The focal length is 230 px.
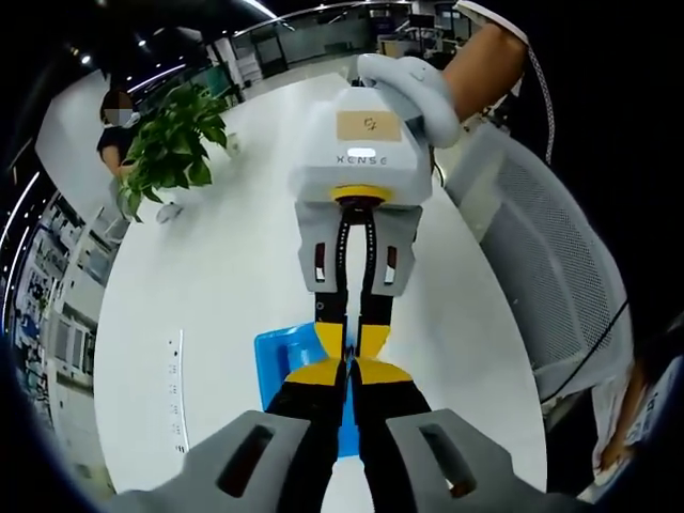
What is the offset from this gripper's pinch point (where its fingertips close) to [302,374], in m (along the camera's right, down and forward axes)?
(-0.022, -0.007, -0.027)

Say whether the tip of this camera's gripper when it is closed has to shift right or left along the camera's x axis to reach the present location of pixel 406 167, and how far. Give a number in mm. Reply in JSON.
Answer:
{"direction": "right", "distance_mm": 18}

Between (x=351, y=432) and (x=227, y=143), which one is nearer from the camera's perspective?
(x=351, y=432)

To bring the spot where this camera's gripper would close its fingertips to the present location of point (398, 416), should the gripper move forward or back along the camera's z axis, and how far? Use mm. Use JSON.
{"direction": "back", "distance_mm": 58}

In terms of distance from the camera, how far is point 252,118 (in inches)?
35.72

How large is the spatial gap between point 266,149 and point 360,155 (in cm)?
70.4

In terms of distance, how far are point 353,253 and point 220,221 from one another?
0.35m

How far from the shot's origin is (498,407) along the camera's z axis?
7.79 inches

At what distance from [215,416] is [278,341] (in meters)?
0.19

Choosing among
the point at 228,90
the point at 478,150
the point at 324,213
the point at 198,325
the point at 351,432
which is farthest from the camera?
the point at 228,90

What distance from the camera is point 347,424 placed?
229 millimetres

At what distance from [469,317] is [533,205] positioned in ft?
0.67

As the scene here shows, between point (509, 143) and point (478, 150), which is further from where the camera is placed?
point (478, 150)

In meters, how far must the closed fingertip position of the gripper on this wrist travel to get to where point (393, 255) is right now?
0.07

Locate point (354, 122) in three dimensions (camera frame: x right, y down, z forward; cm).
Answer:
(0.3, -5.1, 7.4)

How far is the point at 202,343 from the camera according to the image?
326 mm

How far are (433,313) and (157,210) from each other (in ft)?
3.19

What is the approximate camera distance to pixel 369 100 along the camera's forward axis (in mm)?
75

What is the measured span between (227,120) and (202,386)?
139.1 centimetres

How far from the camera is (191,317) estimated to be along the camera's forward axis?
358 mm

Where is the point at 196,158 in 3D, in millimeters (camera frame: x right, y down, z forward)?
(-367, -243, 426)

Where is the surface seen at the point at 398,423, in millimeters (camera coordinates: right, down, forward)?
(16, 49, 52)

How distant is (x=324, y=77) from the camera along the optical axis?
1.16 m

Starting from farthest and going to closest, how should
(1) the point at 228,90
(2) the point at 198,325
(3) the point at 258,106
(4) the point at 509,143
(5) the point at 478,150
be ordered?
(1) the point at 228,90 > (3) the point at 258,106 > (2) the point at 198,325 > (5) the point at 478,150 > (4) the point at 509,143

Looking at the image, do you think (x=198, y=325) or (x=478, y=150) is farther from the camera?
(x=198, y=325)

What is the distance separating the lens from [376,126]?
0.07 m

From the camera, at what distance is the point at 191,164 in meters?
0.43
